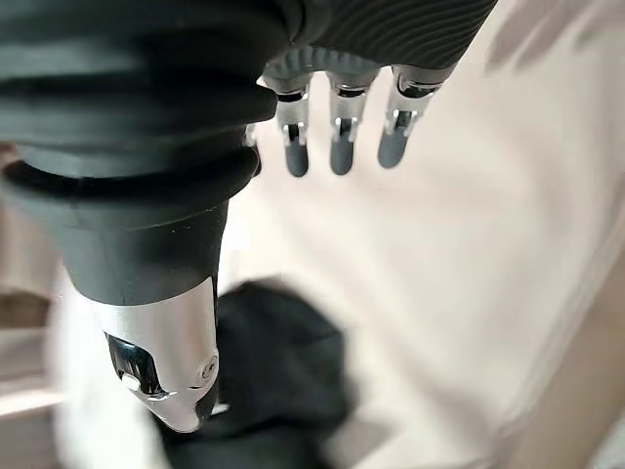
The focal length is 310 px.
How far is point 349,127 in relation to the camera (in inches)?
5.62

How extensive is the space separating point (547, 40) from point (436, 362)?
0.902ft

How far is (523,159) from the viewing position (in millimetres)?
248

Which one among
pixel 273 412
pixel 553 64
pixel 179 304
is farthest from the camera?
pixel 273 412

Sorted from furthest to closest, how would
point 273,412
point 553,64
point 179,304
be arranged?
point 273,412
point 553,64
point 179,304

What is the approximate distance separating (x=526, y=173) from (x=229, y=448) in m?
0.377

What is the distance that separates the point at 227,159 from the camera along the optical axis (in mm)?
61

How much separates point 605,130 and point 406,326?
0.225m

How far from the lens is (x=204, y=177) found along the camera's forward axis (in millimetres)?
57

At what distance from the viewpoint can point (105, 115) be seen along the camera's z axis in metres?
0.043

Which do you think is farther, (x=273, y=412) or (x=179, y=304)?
(x=273, y=412)

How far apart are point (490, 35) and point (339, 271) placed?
0.230 m

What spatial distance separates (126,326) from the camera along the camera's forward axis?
0.235 feet

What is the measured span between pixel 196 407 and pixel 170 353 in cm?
2.6

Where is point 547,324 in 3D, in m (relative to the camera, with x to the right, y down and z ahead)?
(0.238, 0.071, 0.296)

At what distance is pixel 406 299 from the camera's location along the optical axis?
0.924 feet

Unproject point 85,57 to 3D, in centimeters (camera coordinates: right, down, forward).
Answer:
(-2.7, -2.5, 4.0)

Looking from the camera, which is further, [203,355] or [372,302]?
[372,302]

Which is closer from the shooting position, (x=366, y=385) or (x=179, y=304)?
(x=179, y=304)

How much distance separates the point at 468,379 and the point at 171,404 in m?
0.298

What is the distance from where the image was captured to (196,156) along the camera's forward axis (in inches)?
2.14

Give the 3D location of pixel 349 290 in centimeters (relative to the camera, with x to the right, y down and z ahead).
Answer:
(5.1, 4.0, 30.4)

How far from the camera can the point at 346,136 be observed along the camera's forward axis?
0.483 feet
